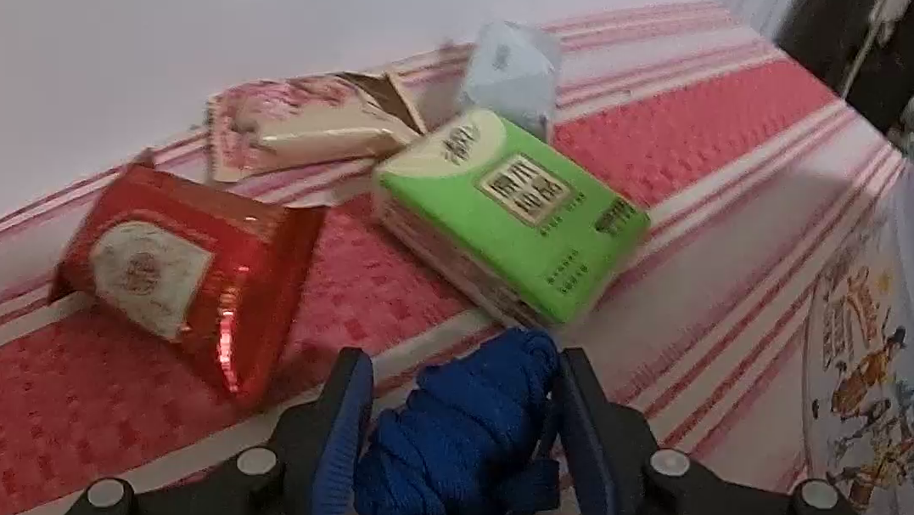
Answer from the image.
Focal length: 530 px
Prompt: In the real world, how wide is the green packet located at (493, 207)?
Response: Just about 0.047 metres.

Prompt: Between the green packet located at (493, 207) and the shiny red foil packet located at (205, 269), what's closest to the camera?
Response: the shiny red foil packet

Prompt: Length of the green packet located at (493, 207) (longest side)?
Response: My estimate is 0.067 metres.

